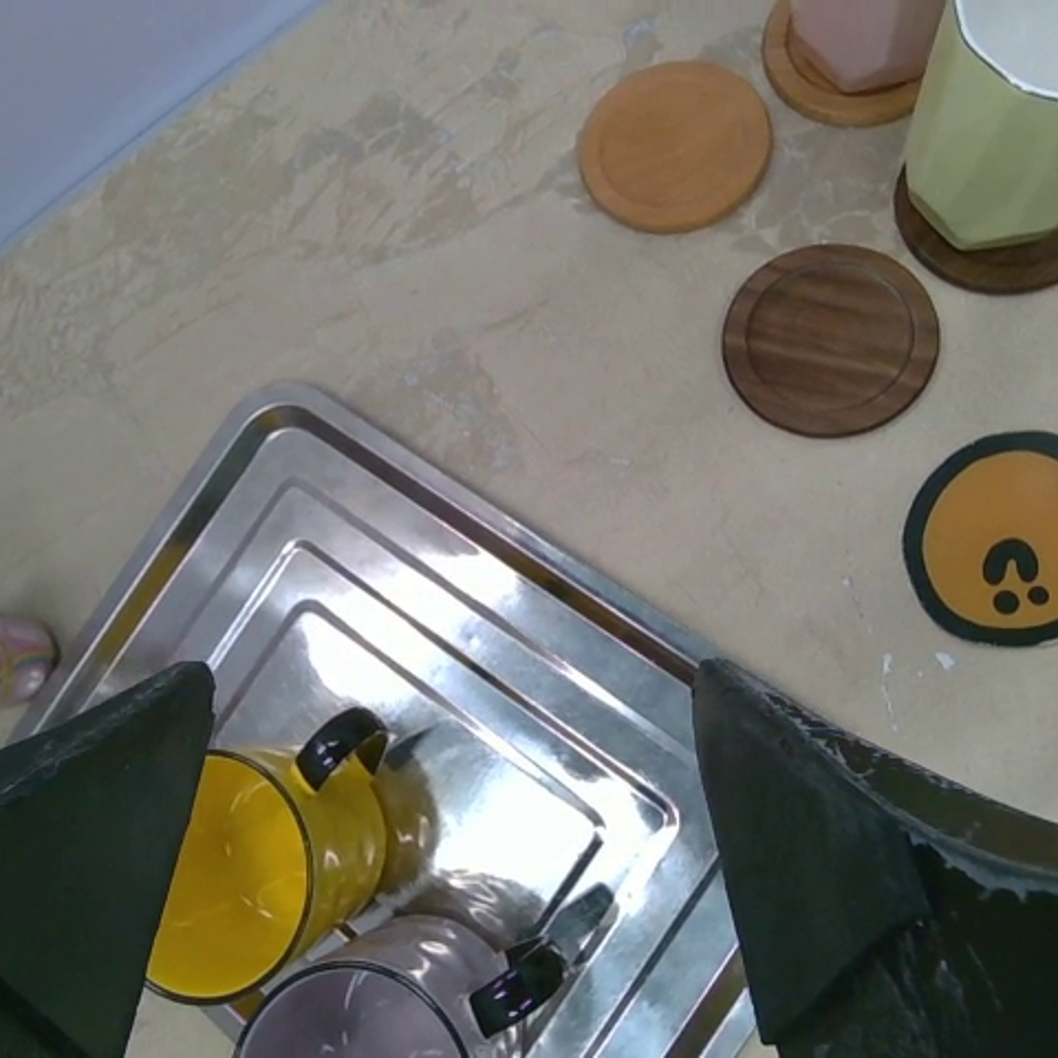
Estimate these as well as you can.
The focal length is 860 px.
[request] Judging by the photo, is the dark brown coaster at (832, 329) more to the left or more to the right than the yellow mug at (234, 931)? Format: JSON
[reply] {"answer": "right"}
[request] left or right: which way does the silver tray at (314, 563) go to reach the dark brown coaster at (832, 329)? Format: JSON
[reply] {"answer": "right"}
[request] To get to the dark brown coaster at (832, 329), does the silver tray at (314, 563) need to travel up or down in the frame? Format: JSON
[reply] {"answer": "up"}
[request] Does the dark brown coaster at (832, 329) measure under 6 cm across? Format: JSON
[reply] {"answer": false}
